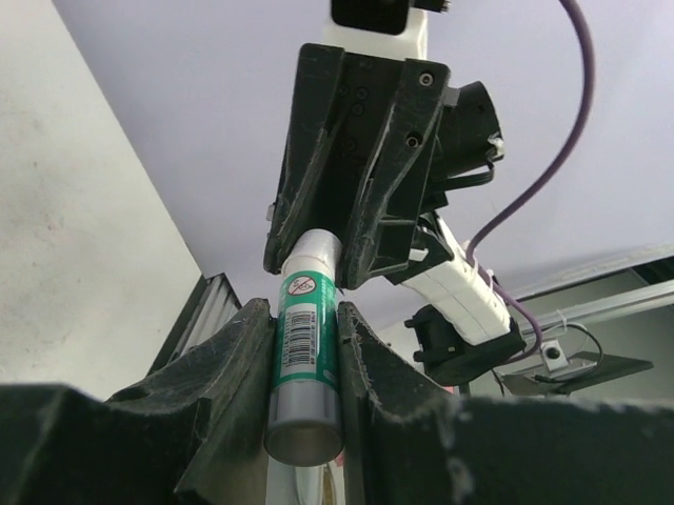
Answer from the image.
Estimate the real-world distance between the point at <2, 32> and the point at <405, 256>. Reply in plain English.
roughly 561 mm
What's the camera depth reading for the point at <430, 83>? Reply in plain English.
Looks like 220 mm.
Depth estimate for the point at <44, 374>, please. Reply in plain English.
The point at <44, 374> sits about 426 mm away.
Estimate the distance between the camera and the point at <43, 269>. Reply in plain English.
464 mm.
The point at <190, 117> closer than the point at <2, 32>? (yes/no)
no
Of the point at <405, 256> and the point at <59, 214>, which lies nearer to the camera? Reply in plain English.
The point at <405, 256>.
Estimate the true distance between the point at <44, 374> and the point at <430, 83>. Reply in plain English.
Just about 435 mm.
